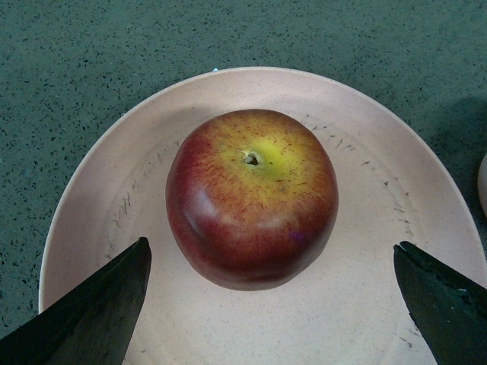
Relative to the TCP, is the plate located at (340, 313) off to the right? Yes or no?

yes

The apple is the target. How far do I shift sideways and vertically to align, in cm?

0.5cm left and 1.2cm up, then it's aligned.

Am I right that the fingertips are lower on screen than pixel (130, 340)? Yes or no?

No.

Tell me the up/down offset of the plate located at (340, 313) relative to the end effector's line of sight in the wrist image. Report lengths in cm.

7.4cm down.

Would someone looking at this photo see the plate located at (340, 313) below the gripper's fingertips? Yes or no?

Yes.

